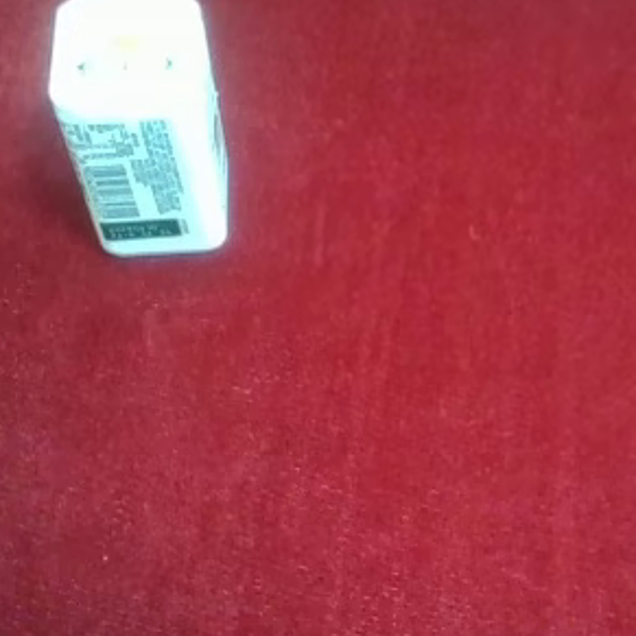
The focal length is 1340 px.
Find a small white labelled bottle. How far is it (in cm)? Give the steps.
Position in the image: (134, 99)
Edges: (64, 134), (217, 110)
Size in pixels = sqrt((217 - 64)**2 + (134 - 110)**2) = 155 px
Real size ~ 4.7 cm
Distance = focal length * real size / size in pixels = 1340 * 4.7 / 155 = 40.6 cm
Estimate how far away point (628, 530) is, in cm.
39.3
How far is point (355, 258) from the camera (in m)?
0.446
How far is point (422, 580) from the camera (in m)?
0.385
